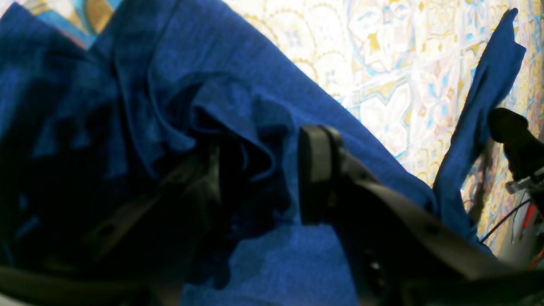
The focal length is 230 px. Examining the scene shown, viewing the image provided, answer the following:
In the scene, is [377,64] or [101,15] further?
[377,64]

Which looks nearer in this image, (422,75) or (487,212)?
(422,75)

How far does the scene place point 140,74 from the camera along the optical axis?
0.294 feet

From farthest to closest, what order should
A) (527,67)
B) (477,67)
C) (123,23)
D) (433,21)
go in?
(527,67), (477,67), (433,21), (123,23)

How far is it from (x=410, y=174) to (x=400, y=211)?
0.191m

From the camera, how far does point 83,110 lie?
0.083m

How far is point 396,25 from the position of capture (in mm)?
184

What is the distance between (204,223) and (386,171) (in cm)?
16.7

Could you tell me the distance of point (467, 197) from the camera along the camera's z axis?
0.352 metres

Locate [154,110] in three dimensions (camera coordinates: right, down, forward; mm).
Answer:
(-47, -17, 94)

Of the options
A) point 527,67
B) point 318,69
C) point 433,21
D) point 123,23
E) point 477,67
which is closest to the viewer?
point 123,23

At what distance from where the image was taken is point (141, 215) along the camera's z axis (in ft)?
0.217

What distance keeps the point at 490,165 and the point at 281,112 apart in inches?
17.45

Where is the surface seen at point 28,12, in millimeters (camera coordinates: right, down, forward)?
(-86, -50, 82)

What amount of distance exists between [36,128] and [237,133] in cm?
6.9

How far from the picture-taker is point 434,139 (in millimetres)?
256

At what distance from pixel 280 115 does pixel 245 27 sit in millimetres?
44

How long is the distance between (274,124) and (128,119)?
0.214 ft

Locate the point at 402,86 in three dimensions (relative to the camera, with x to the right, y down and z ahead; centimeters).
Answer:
(11.5, -5.9, 20.4)

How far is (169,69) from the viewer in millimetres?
95

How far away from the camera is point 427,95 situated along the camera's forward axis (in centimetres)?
22.9

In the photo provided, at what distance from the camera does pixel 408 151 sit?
0.233 m

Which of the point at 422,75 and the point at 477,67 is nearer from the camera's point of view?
the point at 422,75
